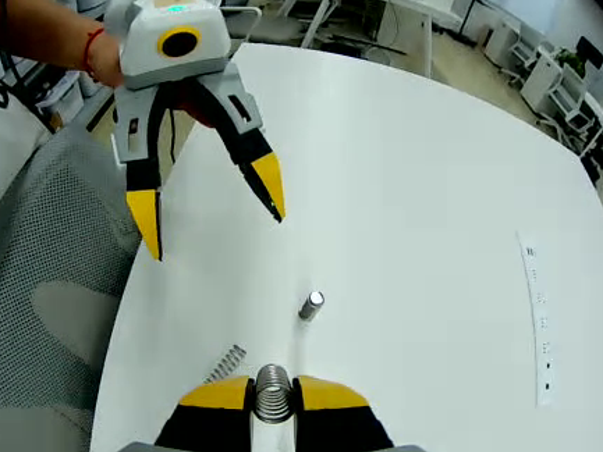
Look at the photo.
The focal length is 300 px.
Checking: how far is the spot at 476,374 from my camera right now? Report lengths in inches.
It's 11.3 in away.
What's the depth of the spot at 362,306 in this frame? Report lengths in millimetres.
317 mm.
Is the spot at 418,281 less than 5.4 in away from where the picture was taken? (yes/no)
no
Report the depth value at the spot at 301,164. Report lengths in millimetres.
It's 417 mm away.
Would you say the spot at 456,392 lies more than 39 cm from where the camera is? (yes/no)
no
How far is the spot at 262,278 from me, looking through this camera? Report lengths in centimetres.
The camera is 31.8 cm from the spot at 262,278.
